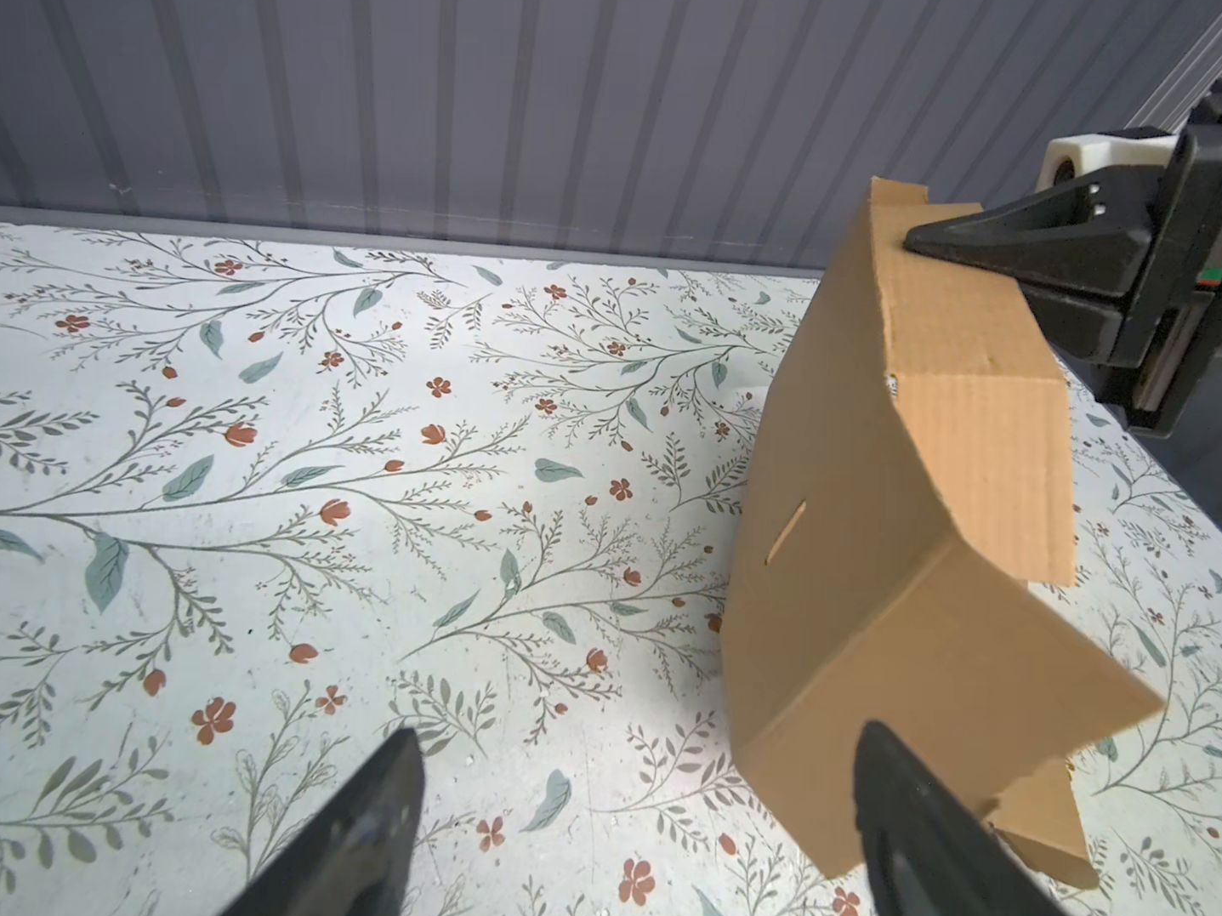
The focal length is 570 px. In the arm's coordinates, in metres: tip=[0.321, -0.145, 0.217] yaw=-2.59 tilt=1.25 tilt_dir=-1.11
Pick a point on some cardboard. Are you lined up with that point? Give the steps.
Cardboard: at (911, 496)
Spot straight below the gripper: (505, 911)
Offset right in the image ≈ 0.076 m
Offset up in the image ≈ 0.064 m
Image right, in the arm's axes = (cos(yaw), sin(yaw)) = (cos(-2.59), sin(-2.59)) = (-0.852, -0.524)
Image up, in the arm's axes = (-sin(yaw), cos(yaw)) = (0.524, -0.852)
Move = offset right * image right + offset up * image up = 0.076 * (-0.852, -0.524) + 0.064 * (0.524, -0.852) = (-0.031, -0.094) m
Target = tip + move = (0.321, -0.145) + (-0.031, -0.094) = (0.290, -0.239) m
Length of the move = sqrt((-0.031)^2 + (-0.094)^2) = 0.099 m
Lined up (within 0.02 m)? 0.099 >= 0.02, so no
